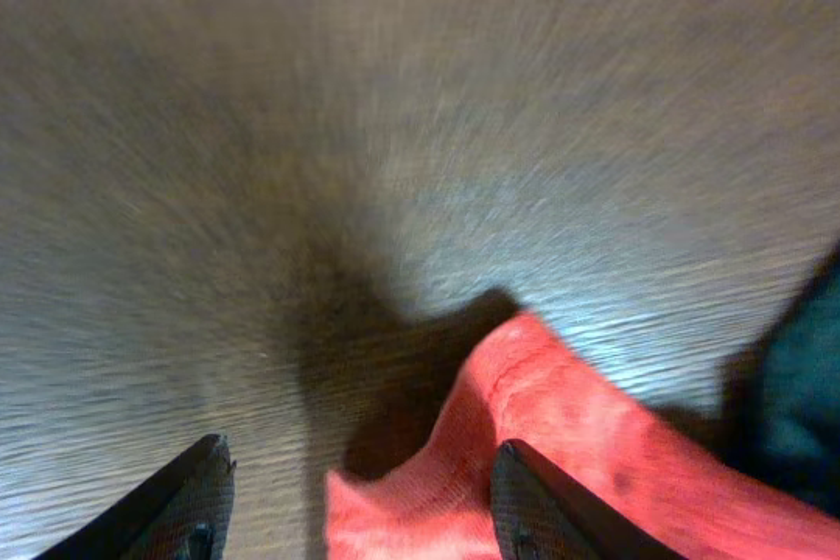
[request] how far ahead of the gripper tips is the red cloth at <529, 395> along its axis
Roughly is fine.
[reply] ~23 millimetres
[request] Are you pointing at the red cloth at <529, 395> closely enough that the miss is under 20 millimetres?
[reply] Nope
